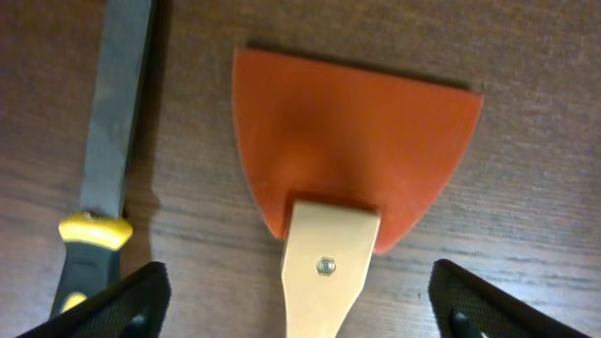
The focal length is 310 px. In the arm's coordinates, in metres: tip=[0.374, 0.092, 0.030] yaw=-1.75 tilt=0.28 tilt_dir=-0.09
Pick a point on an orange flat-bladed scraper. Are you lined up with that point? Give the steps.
Orange flat-bladed scraper: at (353, 134)
Going straight down, the gripper lands at: (300, 247)
Gap right in the image ≈ 0.020 m
Gap up in the image ≈ 0.042 m
Image right, in the arm's axes = (cos(yaw), sin(yaw)) = (cos(-1.75), sin(-1.75)) = (-0.178, -0.984)
Image up, in the arm's axes = (-sin(yaw), cos(yaw)) = (0.984, -0.178)
Move = gap right · image right + gap up · image up = 0.020 · (-0.178, -0.984) + 0.042 · (0.984, -0.178) = (0.038, -0.027) m
Goal = tip + move = (0.374, 0.092) + (0.038, -0.027) = (0.412, 0.065) m
Length of the move = √(0.038² + (-0.027)²) = 0.047 m
Lined up (within 0.02 m)? 0.047 ≥ 0.02, so no
